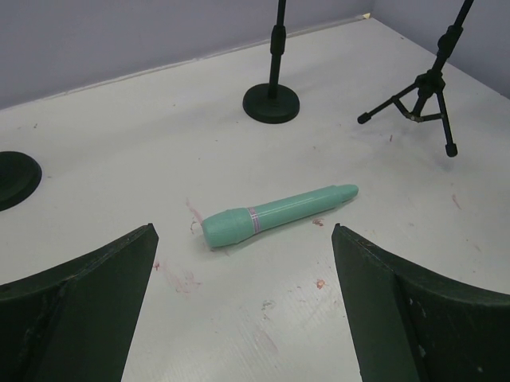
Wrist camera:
Only counting the approach direction, the green microphone at (229, 227) is forward of the fingertip plane by 0.140 metres.
With respect to the fingers, the green microphone at (229, 227) is located on the left.
